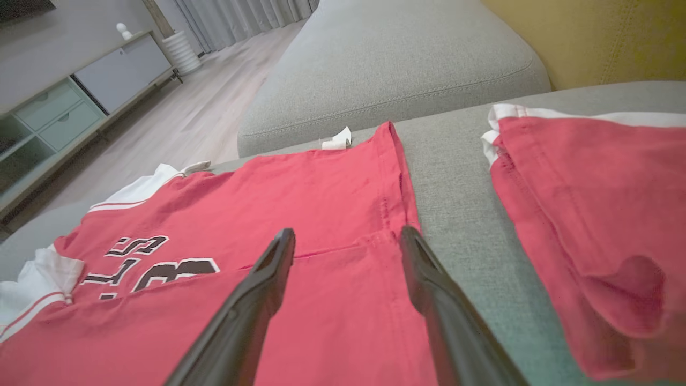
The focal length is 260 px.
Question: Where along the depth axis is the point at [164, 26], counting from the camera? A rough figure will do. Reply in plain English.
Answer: 2578mm.

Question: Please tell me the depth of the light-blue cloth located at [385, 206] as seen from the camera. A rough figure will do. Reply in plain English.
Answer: I don't see the light-blue cloth anywhere in the frame.

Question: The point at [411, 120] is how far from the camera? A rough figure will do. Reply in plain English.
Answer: Somewhere near 308mm.

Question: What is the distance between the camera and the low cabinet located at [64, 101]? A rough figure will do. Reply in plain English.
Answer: I'd say 1625mm.

